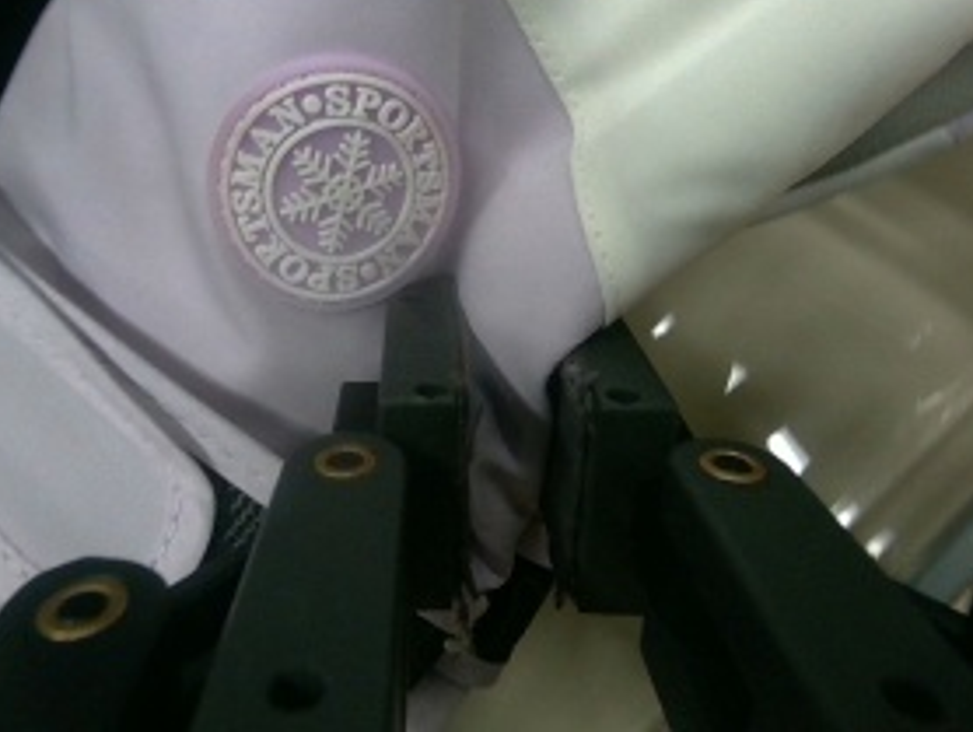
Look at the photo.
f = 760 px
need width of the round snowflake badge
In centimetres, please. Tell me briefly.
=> Somewhere near 2.7cm.
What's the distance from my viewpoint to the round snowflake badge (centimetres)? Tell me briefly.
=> Depth: 8.7cm.
